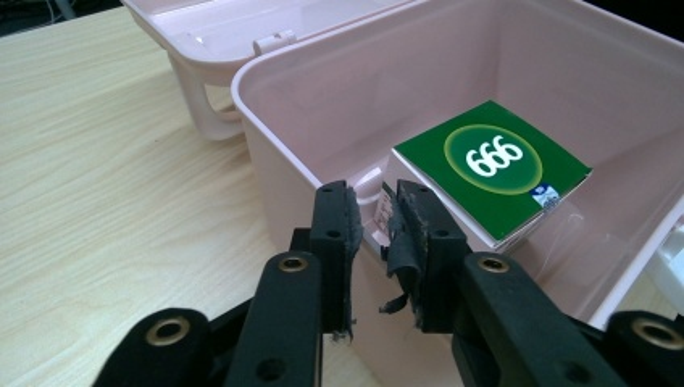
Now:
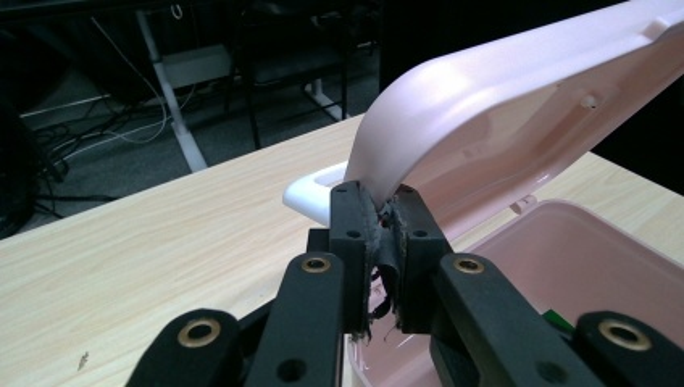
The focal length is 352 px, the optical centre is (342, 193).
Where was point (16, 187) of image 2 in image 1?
out of view
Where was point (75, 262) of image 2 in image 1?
out of view
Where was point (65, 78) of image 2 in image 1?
out of view
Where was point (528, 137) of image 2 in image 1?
out of view
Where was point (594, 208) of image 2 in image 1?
hidden
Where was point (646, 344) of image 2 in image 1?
on the gripper
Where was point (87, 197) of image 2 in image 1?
out of view
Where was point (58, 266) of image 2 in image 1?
out of view
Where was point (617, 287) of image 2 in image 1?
[555, 74]
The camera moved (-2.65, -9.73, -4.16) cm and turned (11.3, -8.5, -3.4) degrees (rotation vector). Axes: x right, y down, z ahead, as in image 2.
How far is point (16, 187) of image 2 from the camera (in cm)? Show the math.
In image 1: out of view, so can't triangulate
Estimated depth ~ 129.3 cm
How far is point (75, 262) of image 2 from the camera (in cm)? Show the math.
In image 1: out of view, so can't triangulate
Estimated depth ~ 39.5 cm
